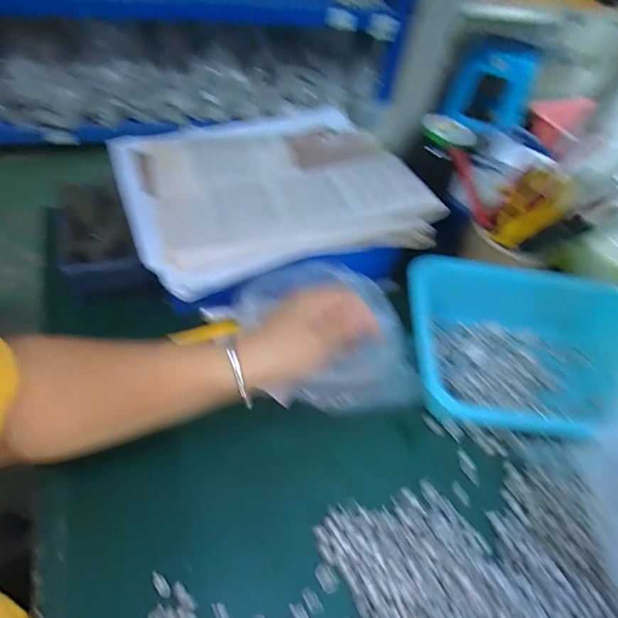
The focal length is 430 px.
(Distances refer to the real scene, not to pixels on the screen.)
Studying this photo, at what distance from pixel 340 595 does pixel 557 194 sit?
0.44 m

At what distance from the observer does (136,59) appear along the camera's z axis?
2161mm

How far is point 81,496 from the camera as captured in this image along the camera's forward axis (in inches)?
14.15

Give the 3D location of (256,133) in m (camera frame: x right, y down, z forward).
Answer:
(-0.066, -0.221, 0.548)

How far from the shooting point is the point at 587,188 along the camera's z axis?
1.541ft

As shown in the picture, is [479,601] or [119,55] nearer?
[479,601]

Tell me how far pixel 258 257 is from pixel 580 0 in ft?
6.49

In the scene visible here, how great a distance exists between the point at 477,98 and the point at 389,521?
2.30 metres

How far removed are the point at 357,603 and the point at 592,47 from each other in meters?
2.31

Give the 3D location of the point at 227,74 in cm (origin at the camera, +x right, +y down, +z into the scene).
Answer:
(-39.6, -113.8, 211.2)

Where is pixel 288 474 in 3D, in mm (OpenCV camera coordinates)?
(-20, 161, 422)

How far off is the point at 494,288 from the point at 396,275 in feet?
0.38

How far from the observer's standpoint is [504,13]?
5.183 ft

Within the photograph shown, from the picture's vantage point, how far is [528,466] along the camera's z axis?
426mm

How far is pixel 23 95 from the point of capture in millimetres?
2239

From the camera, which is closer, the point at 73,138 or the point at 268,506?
the point at 268,506

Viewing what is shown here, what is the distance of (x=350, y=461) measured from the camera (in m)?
0.43

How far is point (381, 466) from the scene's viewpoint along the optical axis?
0.43m

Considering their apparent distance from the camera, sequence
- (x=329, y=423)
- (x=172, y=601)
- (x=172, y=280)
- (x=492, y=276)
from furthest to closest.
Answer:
(x=492, y=276)
(x=329, y=423)
(x=172, y=280)
(x=172, y=601)

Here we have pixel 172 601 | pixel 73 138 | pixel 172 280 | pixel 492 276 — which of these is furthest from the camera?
pixel 73 138

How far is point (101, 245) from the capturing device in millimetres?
482

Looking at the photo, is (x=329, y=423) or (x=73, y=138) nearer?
(x=329, y=423)

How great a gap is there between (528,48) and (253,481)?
2.08 m
